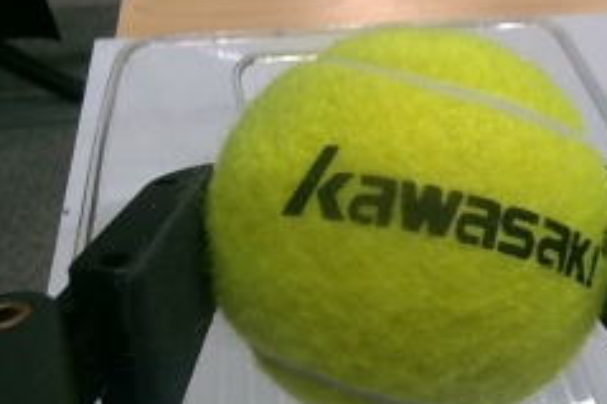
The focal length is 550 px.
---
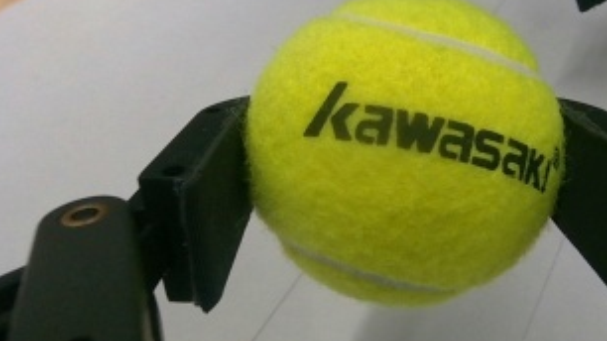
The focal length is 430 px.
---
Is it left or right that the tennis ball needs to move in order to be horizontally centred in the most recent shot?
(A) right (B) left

B

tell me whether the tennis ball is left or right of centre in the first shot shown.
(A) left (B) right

B

